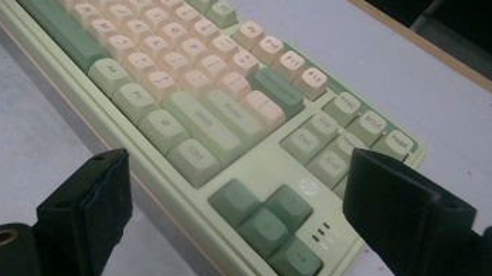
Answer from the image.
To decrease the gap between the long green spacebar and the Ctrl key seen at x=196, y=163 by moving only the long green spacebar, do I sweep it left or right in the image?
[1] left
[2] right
2
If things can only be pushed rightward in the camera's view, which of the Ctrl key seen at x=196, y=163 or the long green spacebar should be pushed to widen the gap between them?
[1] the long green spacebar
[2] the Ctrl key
2
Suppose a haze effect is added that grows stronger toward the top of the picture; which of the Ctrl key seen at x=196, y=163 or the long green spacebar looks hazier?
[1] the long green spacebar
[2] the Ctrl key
1
